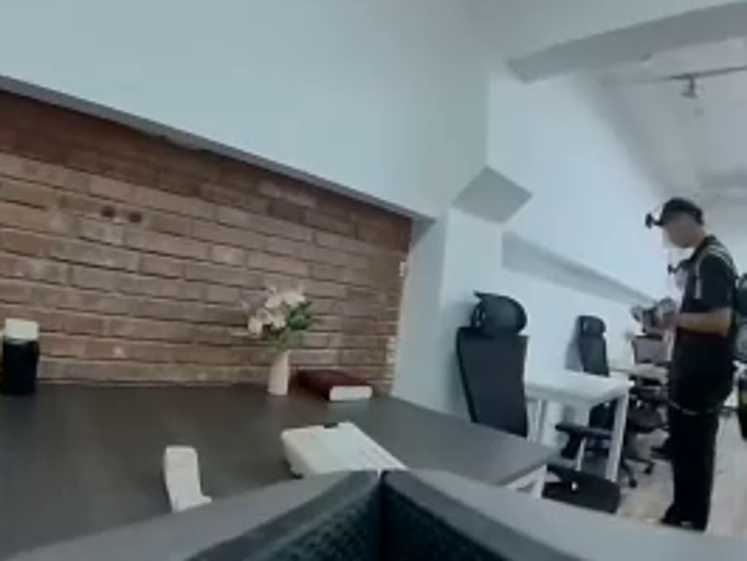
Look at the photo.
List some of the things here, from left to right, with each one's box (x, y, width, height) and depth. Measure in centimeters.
1. white plastic object: [163, 445, 46, 68]; 53.7 cm
2. white plastic object: [282, 423, 124, 53]; 68.9 cm
3. black office chair: [457, 327, 163, 186]; 160.9 cm
4. black office chair: [555, 316, 113, 172]; 329.9 cm

